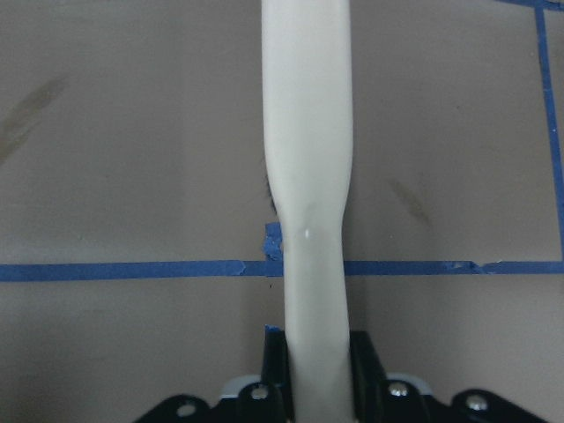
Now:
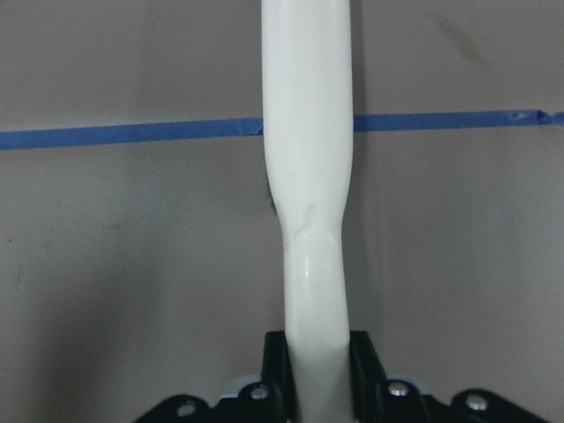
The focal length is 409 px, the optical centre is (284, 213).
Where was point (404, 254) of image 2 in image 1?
hidden
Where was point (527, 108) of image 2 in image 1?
[462, 260]
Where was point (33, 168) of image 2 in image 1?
[29, 300]
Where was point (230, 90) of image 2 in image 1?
[219, 235]
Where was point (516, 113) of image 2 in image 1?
[454, 263]
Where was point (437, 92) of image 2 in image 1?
[391, 244]
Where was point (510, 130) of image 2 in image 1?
[449, 278]
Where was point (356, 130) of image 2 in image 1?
hidden
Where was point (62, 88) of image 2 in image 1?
[66, 226]
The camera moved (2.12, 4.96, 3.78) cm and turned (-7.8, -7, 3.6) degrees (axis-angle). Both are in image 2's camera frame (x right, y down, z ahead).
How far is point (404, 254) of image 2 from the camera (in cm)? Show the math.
Match in image 1: hidden, so can't triangulate
Depth ≈ 24.1 cm
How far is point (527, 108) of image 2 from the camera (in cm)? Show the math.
Match in image 1: (462, 260)
Lens distortion: small
With the camera's turn undone = (462, 260) rotated by (7.8, 7, -3.6) degrees = (525, 192)
Parallax in y = 192 − 108 = 84 px
Pixels from centre = 192 − 213 = -21 px
Depth = (focal length × move down − pixels from centre × move ahead) ÷ parallax = (409 × 4.96 − (-21) × 3.78) ÷ 84 = (2028.64 − (-79.38)) ÷ 84 = 2108.02 ÷ 84 = 25.1 cm
